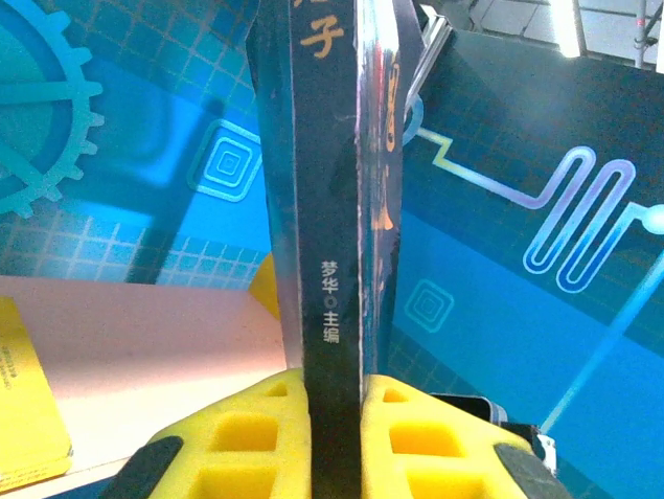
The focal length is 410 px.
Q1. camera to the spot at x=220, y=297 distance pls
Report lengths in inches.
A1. 19.0 in.

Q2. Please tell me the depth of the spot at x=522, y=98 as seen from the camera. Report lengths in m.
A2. 0.659 m.

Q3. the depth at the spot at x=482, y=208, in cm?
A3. 67.9 cm.

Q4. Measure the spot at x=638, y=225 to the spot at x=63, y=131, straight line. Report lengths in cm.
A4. 73.9 cm.

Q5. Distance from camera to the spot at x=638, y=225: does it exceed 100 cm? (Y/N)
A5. N.

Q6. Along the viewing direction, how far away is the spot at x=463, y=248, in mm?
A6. 690 mm.

